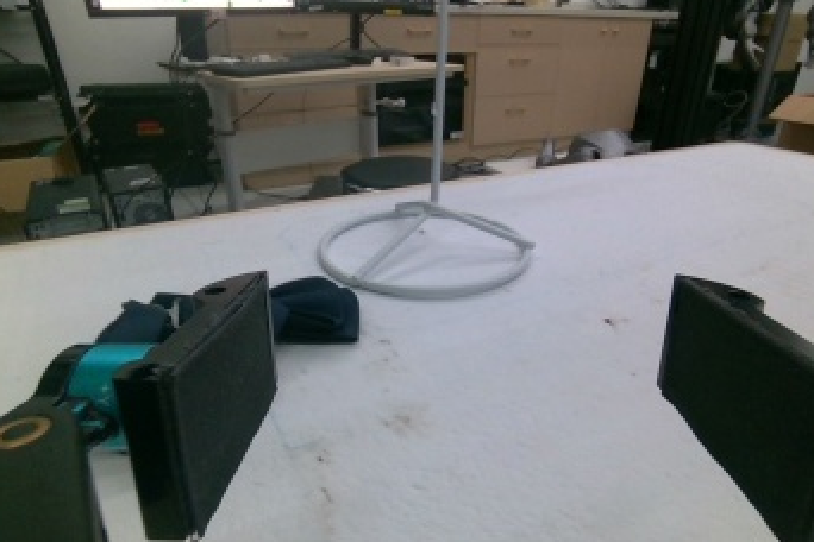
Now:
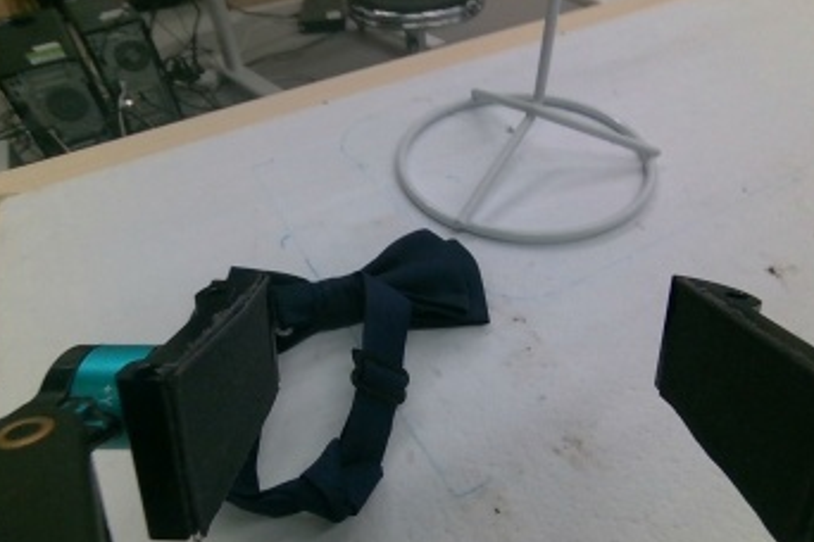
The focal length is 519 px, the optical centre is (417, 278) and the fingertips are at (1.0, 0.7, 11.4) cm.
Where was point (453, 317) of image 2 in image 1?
[326, 329]
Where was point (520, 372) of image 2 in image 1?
[373, 373]
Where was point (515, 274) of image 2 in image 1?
[392, 314]
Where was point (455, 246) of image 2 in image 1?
[345, 290]
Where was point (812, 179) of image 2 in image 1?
[658, 269]
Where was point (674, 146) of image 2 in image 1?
[551, 245]
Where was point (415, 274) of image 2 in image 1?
[303, 300]
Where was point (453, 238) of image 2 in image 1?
[346, 287]
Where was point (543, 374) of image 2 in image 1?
[393, 376]
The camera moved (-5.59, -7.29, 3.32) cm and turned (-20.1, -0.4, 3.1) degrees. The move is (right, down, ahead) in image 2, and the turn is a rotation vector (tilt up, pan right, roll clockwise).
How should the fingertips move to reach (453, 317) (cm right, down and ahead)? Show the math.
In image 1: (326, 329)
Lens distortion: small
Without the rotation = (326, 329) rotated by (20.1, 0.4, -3.1) degrees = (325, 149)
Shift in y = 149 − 317 = -168 px
Pixels from centre = 149 − 278 = -129 px
Depth = (focal length × move down − pixels from centre × move ahead) / shift = (519 × (-7.29) − (-129) × 3.32) / (-168) = (-3783.51 − (-428.28)) / (-168) = -3355.23 / (-168) = 20.0 cm
Right of the camera = (x − centre x) × depth / focal length = (453 − 417) × 20.0 / 519 = 1.4 cm
Down from the camera = (y − centre y) × depth / focal length = (317 − 278) × 20.0 / 519 = 1.5 cm
Offset = (right, down, depth) − fingertips = (1.4, 1.5, 20.0) − (1.0, 0.7, 11.4) = (0.4, 0.8, 8.6) cm
Would closing now pinch that exact spot? no
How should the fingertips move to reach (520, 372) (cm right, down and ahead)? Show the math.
In image 1: (373, 373)
Lens distortion: small
Without the rotation = (373, 373) rotated by (20.1, 0.4, -3.1) degrees = (377, 191)
Shift in y = 191 − 372 = -181 px
Pixels from centre = 191 − 278 = -87 px
Depth = (focal length × move down − pixels from centre × move ahead) / shift = (519 × (-7.29) − (-87) × 3.32) / (-181) = (-3783.51 − (-288.84)) / (-181) = -3494.67 / (-181) = 19.3 cm
Right of the camera = (x − centre x) × depth / focal length = (520 − 417) × 19.3 / 519 = 3.8 cm
Down from the camera = (y − centre y) × depth / focal length = (372 − 278) × 19.3 / 519 = 3.5 cm
Offset = (right, down, depth) − fingertips = (3.8, 3.5, 19.3) − (1.0, 0.7, 11.4) = (2.8, 2.8, 7.9) cm
Would closing now pinch that exact spot? no
